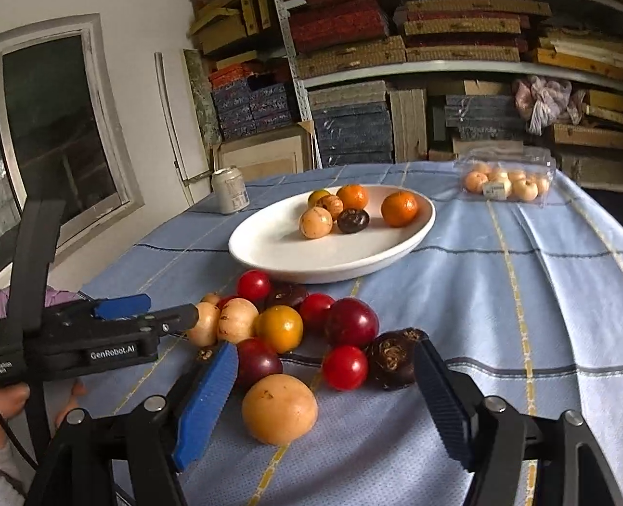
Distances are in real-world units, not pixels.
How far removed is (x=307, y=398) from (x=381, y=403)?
50 mm

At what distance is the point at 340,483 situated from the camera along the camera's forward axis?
0.12 metres

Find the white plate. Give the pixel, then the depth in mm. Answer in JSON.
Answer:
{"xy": [281, 251], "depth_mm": 372}

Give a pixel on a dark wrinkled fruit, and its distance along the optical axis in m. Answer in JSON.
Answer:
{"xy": [392, 360], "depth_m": 0.176}

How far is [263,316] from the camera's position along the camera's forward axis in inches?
8.83

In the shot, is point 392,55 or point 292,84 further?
point 292,84

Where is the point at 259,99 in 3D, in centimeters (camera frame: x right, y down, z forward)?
(-30.3, -88.6, 152.2)

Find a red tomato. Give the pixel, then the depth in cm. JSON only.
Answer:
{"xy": [344, 367], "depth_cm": 17.6}

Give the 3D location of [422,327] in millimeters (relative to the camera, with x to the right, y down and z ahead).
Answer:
(89, 59, 220)

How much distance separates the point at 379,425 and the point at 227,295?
22.4 centimetres

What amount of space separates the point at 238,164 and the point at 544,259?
5.167ft

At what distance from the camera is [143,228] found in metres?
1.35

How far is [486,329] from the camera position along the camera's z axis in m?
0.20

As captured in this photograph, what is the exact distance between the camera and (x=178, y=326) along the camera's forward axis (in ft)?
0.63

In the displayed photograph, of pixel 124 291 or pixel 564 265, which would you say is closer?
pixel 564 265

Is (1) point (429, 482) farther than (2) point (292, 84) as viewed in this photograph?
No

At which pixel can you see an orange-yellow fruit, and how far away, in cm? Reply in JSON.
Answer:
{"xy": [279, 409], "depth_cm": 14.7}

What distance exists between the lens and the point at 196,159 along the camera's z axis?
1605 mm

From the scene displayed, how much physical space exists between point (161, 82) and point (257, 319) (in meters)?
1.68

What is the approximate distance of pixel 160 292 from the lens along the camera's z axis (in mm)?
365

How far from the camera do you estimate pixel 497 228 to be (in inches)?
12.75
